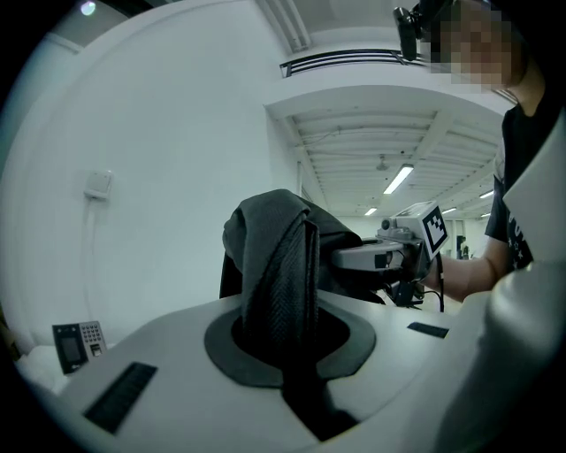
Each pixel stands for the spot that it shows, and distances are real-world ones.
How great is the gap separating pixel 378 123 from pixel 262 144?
1541 millimetres

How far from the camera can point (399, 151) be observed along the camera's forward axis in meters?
1.617

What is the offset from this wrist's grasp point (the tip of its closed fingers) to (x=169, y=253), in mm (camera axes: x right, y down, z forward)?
(-468, 58, 323)

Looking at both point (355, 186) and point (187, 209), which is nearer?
point (187, 209)

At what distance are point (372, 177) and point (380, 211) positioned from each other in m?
2.973

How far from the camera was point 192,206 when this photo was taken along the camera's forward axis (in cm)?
53.4

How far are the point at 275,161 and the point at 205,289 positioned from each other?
128.7 cm

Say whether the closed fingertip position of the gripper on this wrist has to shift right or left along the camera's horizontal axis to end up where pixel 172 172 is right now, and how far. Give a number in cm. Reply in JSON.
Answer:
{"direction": "left", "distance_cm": 46.5}

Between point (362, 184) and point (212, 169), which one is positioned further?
point (362, 184)

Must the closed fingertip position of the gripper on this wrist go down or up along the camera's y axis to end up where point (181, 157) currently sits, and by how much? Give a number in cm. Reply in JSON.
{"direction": "up", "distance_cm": 35.2}

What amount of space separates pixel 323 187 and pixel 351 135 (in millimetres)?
2007

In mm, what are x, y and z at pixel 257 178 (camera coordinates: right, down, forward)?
(-214, -385, 1037)

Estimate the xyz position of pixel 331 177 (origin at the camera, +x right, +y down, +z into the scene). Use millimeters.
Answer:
(1109, -1142, 2956)

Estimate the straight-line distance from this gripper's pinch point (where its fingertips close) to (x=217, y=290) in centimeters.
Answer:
72.4

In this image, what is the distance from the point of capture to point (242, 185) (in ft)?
2.846

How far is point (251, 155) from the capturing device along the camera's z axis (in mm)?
938

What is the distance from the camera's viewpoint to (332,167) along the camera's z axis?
8.312 ft

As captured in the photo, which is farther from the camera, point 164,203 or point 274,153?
point 274,153

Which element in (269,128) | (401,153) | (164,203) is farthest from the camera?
(401,153)

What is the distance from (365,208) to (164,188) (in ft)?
18.346

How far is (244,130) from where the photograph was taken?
83.0cm

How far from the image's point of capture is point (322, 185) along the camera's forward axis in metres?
3.444

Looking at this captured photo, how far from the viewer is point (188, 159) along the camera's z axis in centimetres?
49.3

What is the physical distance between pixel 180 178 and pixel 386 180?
3700mm

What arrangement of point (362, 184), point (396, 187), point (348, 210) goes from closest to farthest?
point (396, 187)
point (362, 184)
point (348, 210)

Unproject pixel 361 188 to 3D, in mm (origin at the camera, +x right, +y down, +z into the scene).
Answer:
(2102, -1030, 3283)

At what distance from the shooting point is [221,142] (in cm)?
65.6
